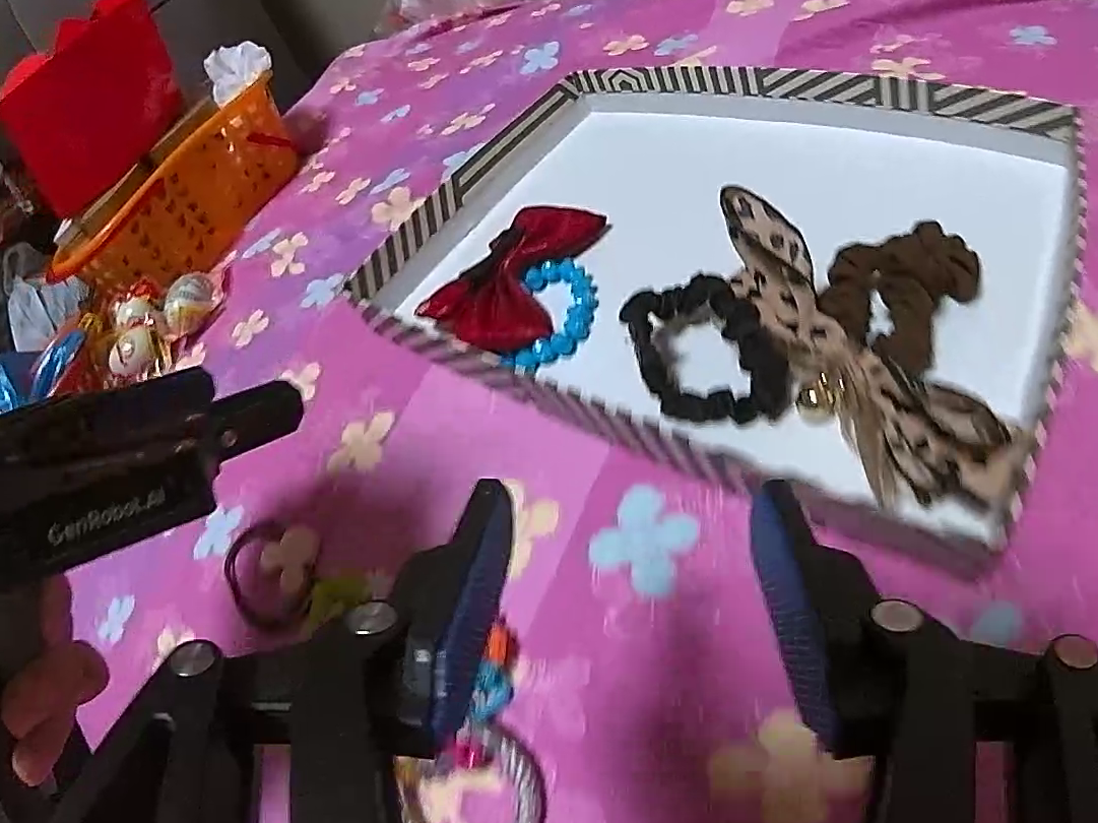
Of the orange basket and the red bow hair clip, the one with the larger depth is the orange basket.
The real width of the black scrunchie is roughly 50 mm.
